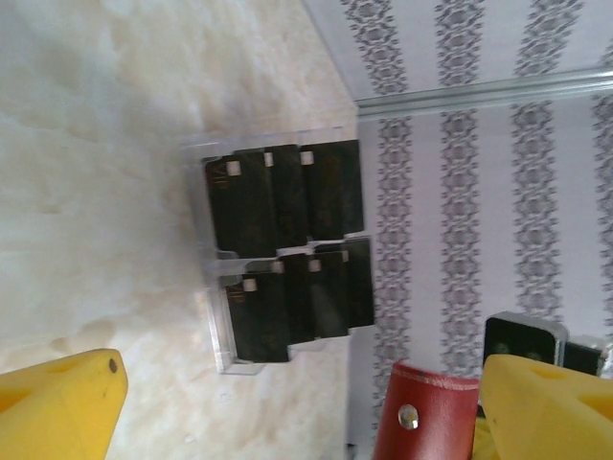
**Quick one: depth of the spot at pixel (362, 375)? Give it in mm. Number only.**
772

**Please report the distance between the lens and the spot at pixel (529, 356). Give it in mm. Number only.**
221

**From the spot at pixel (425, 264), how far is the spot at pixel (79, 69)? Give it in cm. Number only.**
69.8

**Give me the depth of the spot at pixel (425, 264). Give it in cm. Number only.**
77.0

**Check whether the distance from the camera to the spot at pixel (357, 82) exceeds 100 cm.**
no

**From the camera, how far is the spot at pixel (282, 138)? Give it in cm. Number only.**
30.2

